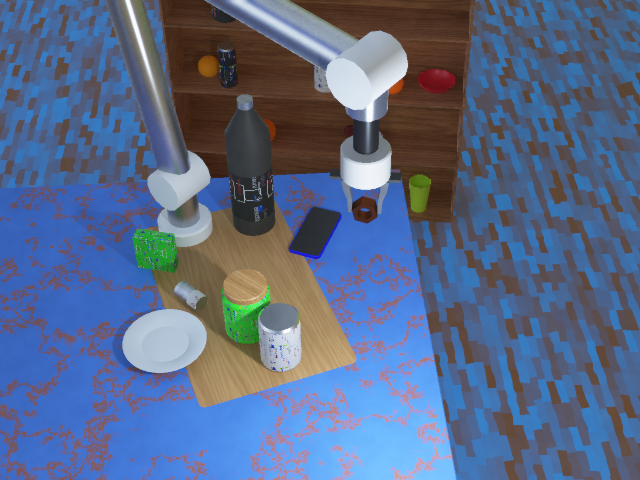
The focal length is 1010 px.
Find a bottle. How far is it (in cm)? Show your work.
Location: (250, 170)
Edge pixels: (228, 167), (271, 162)
Size in the image = √((271 - 228)² + (167 - 162)²) = 43 px
True size ≈ 8.4 cm
Depth = focal length × true size / size in the image = 1010 × 8.4 / 43 = 197.3 cm
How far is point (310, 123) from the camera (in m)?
3.22
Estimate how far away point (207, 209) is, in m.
2.08
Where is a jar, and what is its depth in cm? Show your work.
Location: (244, 304)
Edge pixels: (246, 269), (246, 343)
Size in the image = 343 - 269 = 74 px
True size ≈ 13.7 cm
Depth = focal length × true size / size in the image = 1010 × 13.7 / 74 = 187.0 cm
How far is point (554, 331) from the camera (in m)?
2.89
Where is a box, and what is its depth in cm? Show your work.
Location: (155, 250)
Edge pixels: (134, 247), (176, 253)
Size in the image = √((176 - 134)² + (253 - 247)²) = 42 px
True size ≈ 8.5 cm
Depth = focal length × true size / size in the image = 1010 × 8.5 / 42 = 204.4 cm
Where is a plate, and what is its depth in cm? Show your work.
Location: (164, 341)
Edge pixels: (123, 351), (205, 330)
Size in the image = √((205 - 123)² + (351 - 330)²) = 85 px
True size ≈ 15.4 cm
Depth = focal length × true size / size in the image = 1010 × 15.4 / 85 = 183.0 cm
